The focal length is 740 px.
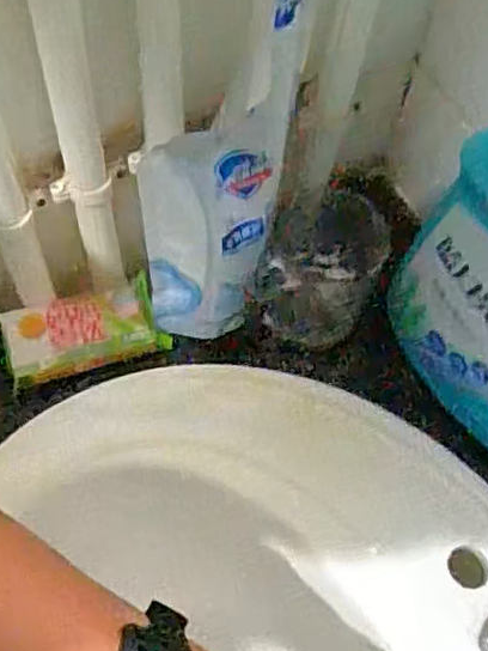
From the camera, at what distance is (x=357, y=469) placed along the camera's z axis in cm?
51.0

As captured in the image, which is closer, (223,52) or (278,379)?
(223,52)

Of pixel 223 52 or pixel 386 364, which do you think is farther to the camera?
pixel 386 364

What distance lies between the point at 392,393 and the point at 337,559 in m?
0.123

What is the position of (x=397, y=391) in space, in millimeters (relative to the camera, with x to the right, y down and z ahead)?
(110, 48, 525)

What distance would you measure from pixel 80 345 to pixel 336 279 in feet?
0.612

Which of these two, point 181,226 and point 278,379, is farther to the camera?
point 278,379

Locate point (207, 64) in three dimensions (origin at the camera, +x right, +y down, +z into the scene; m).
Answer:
(-0.022, -0.161, 0.472)

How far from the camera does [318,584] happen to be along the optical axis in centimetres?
48.6

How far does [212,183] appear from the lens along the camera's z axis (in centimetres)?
44.9

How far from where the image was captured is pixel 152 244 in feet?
1.547

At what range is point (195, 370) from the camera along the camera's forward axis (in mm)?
527

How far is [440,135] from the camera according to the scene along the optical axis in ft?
2.069

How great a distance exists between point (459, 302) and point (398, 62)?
7.66 inches

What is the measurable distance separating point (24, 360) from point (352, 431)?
234 mm

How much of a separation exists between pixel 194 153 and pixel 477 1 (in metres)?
0.260

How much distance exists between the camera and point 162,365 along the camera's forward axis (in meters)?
0.530

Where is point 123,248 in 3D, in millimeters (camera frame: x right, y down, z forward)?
(-85, -54, 530)

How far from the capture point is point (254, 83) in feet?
1.343

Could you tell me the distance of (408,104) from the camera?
0.594 m

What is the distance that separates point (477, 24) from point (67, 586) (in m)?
0.483
